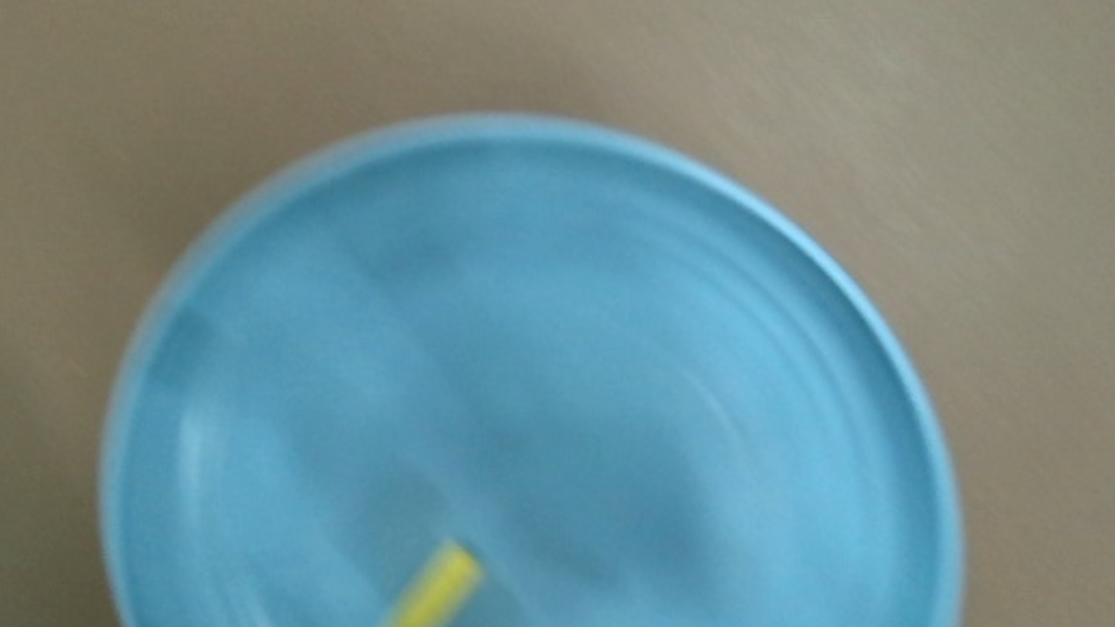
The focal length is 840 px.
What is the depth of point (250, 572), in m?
0.215
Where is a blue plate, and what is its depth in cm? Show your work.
Position in the image: (526, 339)
Endpoints: (102, 496), (954, 496)
Apparent size = 954 - 102 = 852 px
Actual size ≈ 19.7 cm
Depth = focal length × actual size / apparent size = 840 × 19.7 / 852 = 19.4 cm
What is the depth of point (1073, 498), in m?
0.197
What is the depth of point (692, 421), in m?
0.200
